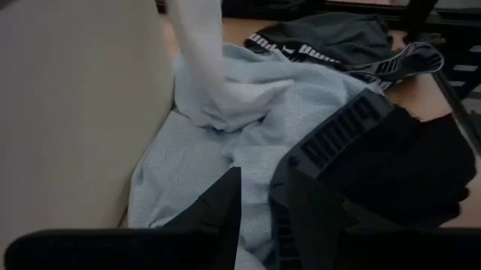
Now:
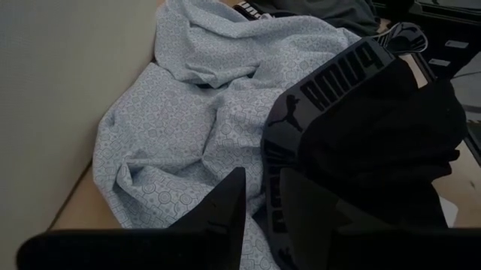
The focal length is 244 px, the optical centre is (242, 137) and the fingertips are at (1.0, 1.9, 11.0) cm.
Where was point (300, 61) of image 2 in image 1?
[302, 116]
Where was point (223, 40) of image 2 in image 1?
[235, 87]
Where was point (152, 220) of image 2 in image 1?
out of view
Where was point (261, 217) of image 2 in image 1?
[270, 262]
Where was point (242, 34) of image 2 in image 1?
[252, 80]
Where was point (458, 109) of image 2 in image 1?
[466, 148]
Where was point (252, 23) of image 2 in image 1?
[261, 69]
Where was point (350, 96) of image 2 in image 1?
[349, 148]
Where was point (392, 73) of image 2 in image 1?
[390, 125]
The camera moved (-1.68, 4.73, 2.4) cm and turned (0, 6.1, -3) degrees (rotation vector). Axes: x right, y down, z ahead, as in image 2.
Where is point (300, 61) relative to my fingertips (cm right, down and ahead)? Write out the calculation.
Match in image 1: (302, 116)
Lens distortion: small
Without the rotation = (302, 116) rotated by (0, -6.1, 3) degrees = (276, 119)
Parallax in y = 119 - 61 = 58 px
Pixels from centre = 119 - 137 = -18 px
Depth = (focal length × move down - pixels from centre × move ahead) / parallax = (244 × 4.73 - (-18) × 2.4) / 58 = (1154.12 - (-43.2)) / 58 = 1197.32 / 58 = 20.6 cm
Right of the camera = (x - centre x) × depth / focal length = (300 - 242) × 20.6 / 244 = 4.9 cm
Down from the camera = (y - centre y) × depth / focal length = (61 - 137) × 20.6 / 244 = -6.4 cm
Offset = (right, down, depth) - fingertips = (4.9, -6.4, 20.6) - (1.0, 1.9, 11.0) = (3.9, -8.3, 9.6) cm
Between the fingers? no
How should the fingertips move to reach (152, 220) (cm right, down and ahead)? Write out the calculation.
Match in image 1: out of view, so can't triangulate
Depth by eye ≈ 15.6 cm
Right of the camera = (x - centre x) × depth / focal length = (152 - 242) × 15.6 / 244 = -5.8 cm
Down from the camera = (y - centre y) × depth / focal length = (220 - 137) × 15.6 / 244 = 5.3 cm
Offset = (right, down, depth) - fingertips = (-5.8, 5.3, 15.6) - (1.0, 1.9, 11.0) = (-6.8, 3.4, 4.6) cm
Between the fingers? no
